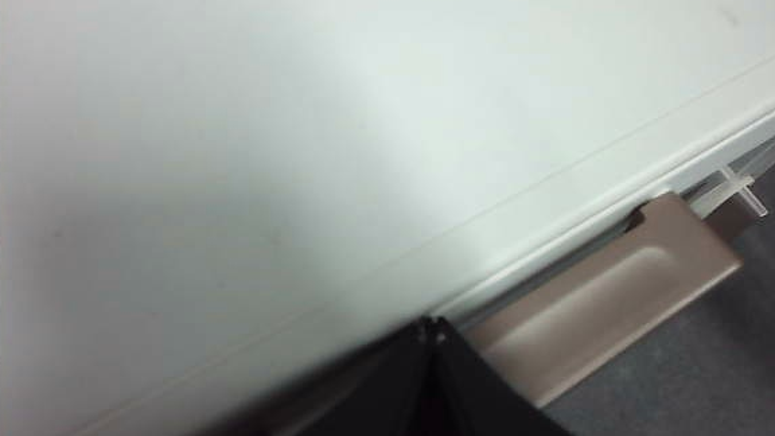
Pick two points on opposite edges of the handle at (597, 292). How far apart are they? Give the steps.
True span ~ 2.3 cm
Endpoints: (577, 264), (633, 341)
Span in the image = sqrt((633 - 577)**2 + (341 - 264)**2) = 95 px
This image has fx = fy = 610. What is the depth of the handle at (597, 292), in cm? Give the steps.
Distance = focal length * true span / span in the image = 610 * 2.3 / 95 = 14.8 cm
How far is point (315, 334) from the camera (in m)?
0.13
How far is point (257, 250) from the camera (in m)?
0.13
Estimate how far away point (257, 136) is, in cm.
14.5
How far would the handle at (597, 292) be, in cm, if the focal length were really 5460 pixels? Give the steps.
Distance = focal length * true span / span in the image = 5460 * 2.3 / 95 = 132.2 cm
